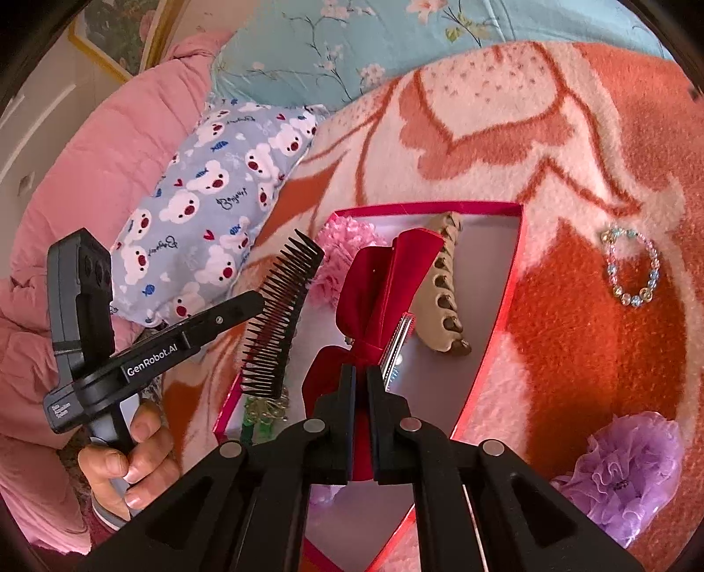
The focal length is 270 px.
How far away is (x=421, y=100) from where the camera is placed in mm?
306

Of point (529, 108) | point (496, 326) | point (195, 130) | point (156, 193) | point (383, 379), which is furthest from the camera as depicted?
point (195, 130)

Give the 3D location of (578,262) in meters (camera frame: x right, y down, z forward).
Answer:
(0.159, -0.028, 0.145)

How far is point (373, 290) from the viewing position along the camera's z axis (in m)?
0.136

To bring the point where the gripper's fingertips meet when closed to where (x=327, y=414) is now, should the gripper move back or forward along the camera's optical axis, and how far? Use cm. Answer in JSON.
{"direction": "back", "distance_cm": 3.9}

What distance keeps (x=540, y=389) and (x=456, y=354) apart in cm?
6.2

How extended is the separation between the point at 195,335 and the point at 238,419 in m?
0.158

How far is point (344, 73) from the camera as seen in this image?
35.9cm

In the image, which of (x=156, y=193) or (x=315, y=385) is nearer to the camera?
(x=315, y=385)

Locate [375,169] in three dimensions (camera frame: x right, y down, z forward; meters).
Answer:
(0.024, -0.177, 0.330)

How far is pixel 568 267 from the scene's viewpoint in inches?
5.86

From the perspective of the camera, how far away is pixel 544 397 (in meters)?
0.125

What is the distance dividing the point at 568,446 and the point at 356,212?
28.2 centimetres

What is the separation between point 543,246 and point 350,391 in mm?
174

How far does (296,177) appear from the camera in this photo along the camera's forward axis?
1.564ft

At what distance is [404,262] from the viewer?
0.397ft

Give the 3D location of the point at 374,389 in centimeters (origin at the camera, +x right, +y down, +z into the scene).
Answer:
(0.7, 3.4, 10.1)

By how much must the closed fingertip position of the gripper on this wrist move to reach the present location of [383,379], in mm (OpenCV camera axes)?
(9, -5, -21)

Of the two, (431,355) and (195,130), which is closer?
(431,355)

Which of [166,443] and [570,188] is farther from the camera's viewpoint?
[570,188]

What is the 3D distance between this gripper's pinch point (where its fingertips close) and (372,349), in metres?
0.015

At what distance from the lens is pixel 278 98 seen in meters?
0.459

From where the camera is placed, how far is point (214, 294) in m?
0.411

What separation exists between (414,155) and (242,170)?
298 millimetres

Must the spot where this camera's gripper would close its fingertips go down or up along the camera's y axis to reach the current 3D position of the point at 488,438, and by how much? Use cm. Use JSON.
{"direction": "down", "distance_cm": 4.5}

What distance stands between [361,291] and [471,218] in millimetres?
126

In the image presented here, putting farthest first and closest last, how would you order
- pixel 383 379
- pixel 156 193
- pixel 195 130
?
pixel 195 130, pixel 156 193, pixel 383 379
